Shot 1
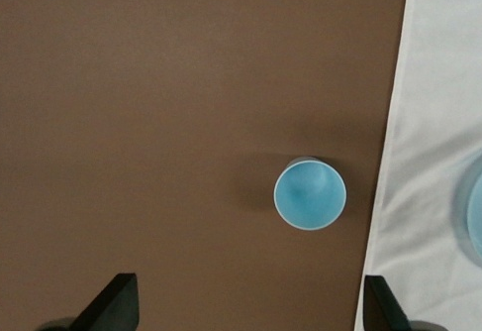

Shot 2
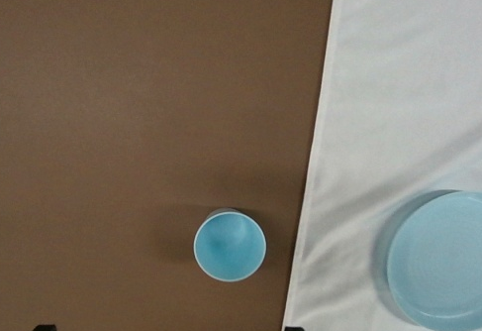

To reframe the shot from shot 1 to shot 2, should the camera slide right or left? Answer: right
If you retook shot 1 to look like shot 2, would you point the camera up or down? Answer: up
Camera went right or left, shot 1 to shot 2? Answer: right
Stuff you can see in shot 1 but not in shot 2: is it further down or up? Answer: down
